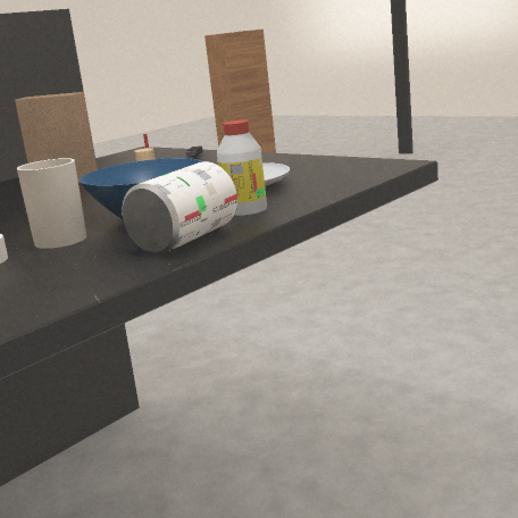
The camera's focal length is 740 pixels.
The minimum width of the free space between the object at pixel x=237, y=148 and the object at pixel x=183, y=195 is 1.6 inches.
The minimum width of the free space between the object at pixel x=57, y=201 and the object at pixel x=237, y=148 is 6.4 inches.
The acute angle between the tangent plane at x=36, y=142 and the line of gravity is 0 degrees.
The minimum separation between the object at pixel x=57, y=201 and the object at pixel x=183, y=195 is 3.4 inches.
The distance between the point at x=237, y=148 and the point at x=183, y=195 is 5.4 inches.
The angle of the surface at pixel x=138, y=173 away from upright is 33 degrees.
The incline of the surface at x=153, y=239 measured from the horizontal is 90 degrees.
